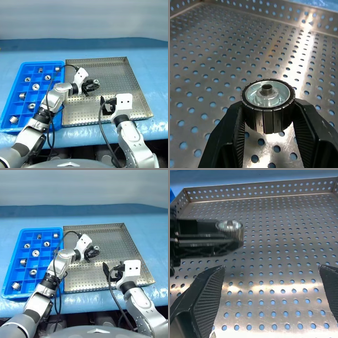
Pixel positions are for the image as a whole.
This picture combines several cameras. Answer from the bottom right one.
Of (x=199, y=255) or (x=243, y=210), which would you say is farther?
(x=243, y=210)

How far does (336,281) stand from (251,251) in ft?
0.618

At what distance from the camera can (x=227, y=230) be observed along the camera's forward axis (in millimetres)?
159

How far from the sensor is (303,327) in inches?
6.53

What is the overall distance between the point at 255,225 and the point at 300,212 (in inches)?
4.67

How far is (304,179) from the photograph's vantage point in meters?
0.369

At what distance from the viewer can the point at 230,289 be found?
0.210m

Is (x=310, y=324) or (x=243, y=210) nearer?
(x=310, y=324)

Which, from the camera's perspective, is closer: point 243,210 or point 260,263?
point 260,263

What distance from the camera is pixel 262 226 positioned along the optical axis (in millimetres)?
309

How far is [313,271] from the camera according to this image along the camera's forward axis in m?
0.219

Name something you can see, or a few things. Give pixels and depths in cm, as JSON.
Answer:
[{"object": "held roller", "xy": [230, 228], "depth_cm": 16.2}]

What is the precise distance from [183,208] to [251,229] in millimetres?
220

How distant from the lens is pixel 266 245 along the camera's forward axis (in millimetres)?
268

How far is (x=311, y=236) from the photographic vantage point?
27.4 cm

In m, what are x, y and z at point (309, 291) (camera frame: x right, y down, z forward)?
(0.078, 0.054, 0.196)

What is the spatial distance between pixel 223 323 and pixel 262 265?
106mm

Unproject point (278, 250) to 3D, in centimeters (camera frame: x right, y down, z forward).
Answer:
(4.6, -0.6, 25.6)
